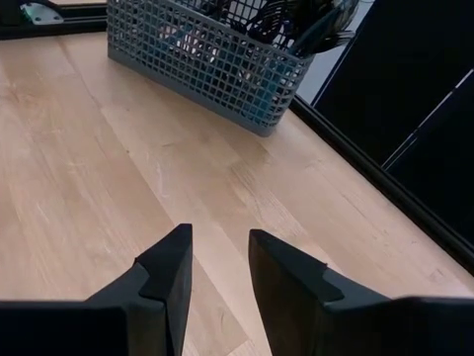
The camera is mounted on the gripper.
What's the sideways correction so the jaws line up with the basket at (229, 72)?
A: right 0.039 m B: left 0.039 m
A
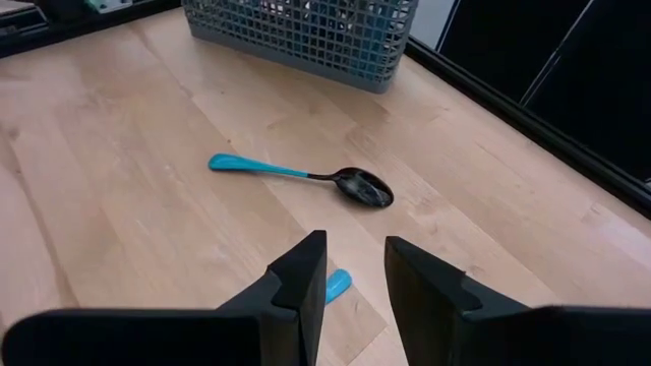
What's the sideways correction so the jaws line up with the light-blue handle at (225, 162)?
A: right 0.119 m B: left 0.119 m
B
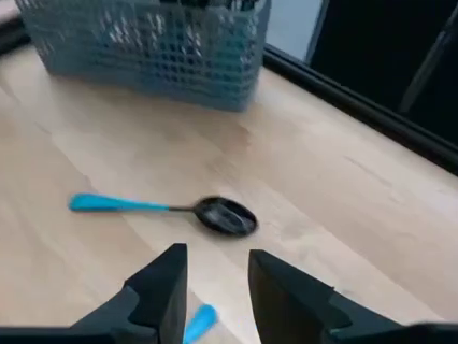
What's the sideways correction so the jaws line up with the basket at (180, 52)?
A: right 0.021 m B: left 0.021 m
B
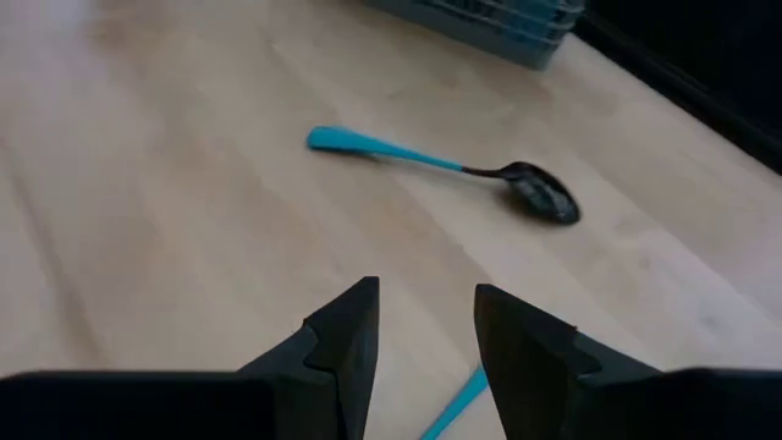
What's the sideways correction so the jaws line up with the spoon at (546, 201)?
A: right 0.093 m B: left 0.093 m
A
